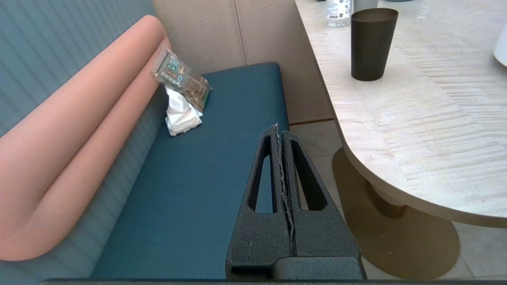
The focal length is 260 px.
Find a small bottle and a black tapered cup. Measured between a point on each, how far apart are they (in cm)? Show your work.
Small bottle: pixel (338, 11), depth ≈ 73.0 cm
Black tapered cup: pixel (375, 48), depth ≈ 45.5 cm
Offset across the image ≈ 21.1 cm
Depth offset = 73.0 − 45.5 = 27.5 cm
Straight-line distance = √(offset across the image² + depth offset²) = √(21.1² + 27.5²) = 34.7 cm
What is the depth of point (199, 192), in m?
0.730
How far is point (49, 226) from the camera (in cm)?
48.2
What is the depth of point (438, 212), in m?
0.292
